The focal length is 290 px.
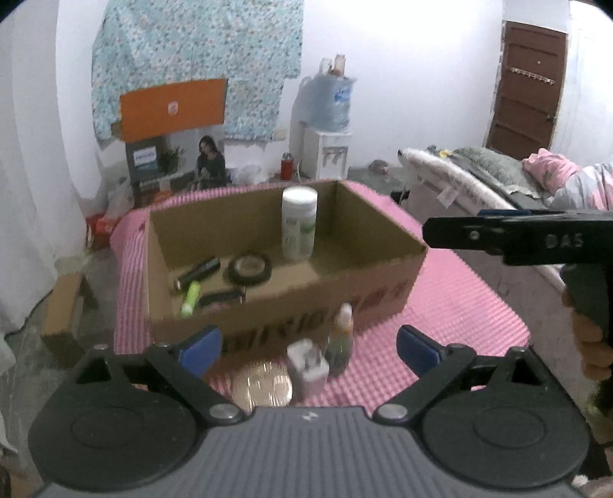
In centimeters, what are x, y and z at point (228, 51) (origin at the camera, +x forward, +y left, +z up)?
(139.7, 51.0, 132.5)

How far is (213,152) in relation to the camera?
1.17 metres

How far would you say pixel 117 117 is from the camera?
4.384 ft

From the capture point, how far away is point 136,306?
356mm

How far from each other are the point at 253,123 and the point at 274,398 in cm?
188.7

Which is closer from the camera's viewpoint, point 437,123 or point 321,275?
point 321,275

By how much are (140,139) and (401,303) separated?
1.15m

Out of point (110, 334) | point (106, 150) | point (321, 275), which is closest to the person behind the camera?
point (321, 275)

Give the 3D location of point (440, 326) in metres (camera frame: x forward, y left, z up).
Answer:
(0.370, -0.187, -0.092)

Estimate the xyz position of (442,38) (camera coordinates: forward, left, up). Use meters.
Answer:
(1.755, -1.187, 1.984)

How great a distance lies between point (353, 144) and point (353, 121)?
19.6 cm

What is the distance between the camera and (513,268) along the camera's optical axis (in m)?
0.61

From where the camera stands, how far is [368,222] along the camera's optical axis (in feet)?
1.38

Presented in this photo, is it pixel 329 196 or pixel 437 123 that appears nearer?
pixel 329 196

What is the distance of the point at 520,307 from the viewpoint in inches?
23.56

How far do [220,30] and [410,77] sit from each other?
154.2 centimetres

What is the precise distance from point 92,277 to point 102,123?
1.03 meters

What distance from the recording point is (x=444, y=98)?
2143mm

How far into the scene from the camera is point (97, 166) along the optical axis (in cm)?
136.4

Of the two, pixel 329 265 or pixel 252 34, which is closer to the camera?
pixel 329 265

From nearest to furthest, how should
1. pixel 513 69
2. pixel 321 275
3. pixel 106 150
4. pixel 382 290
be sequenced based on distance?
1. pixel 382 290
2. pixel 321 275
3. pixel 106 150
4. pixel 513 69

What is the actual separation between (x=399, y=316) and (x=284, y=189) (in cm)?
26.0

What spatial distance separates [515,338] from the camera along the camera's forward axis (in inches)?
13.65
